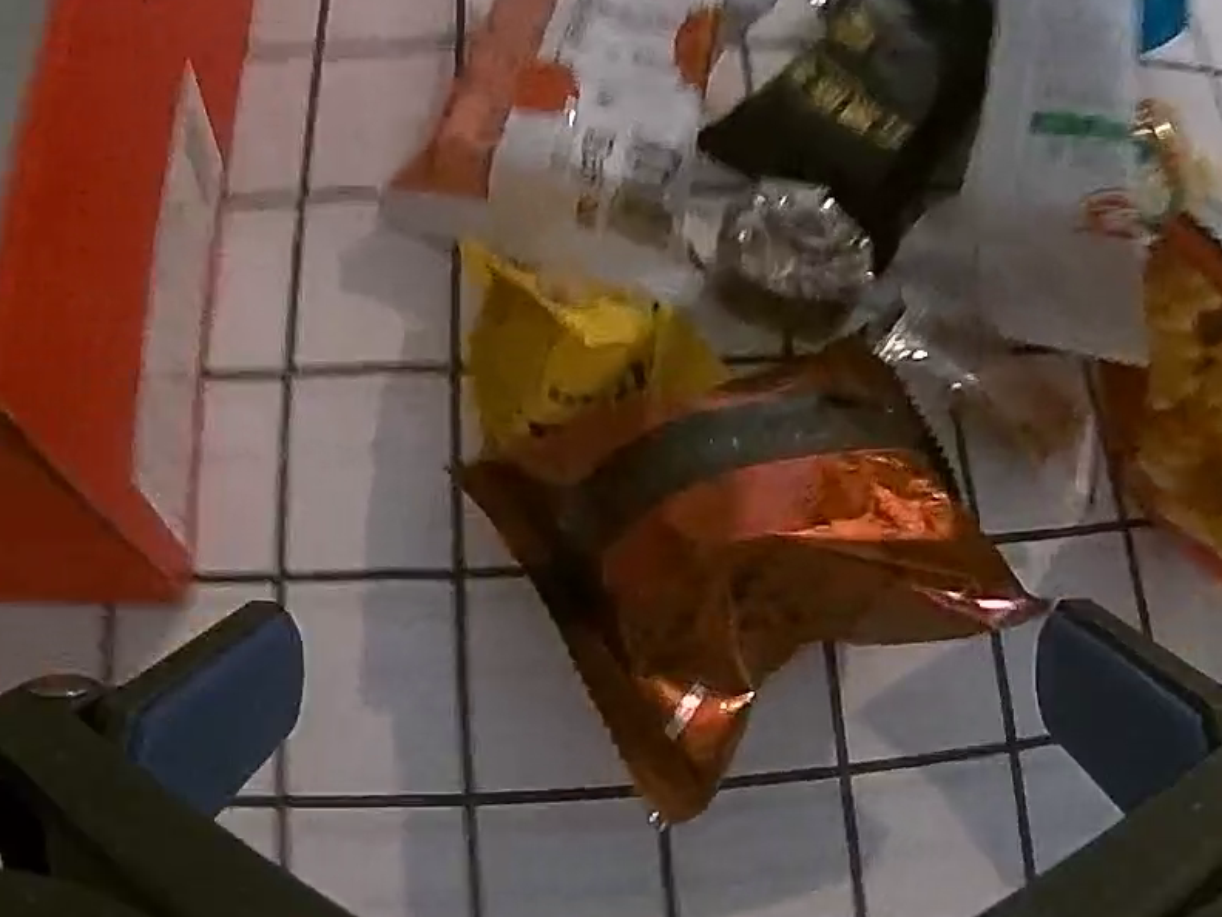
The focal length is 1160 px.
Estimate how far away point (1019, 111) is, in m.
0.241
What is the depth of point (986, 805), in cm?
22.1
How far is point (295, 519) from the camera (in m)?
0.232
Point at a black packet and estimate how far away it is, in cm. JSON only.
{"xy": [855, 96], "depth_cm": 27.1}
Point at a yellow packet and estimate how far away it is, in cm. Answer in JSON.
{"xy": [562, 358], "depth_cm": 21.6}
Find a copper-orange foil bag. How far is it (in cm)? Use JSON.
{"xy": [762, 544], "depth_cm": 18.5}
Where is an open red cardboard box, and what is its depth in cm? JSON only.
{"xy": [130, 50], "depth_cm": 18.7}
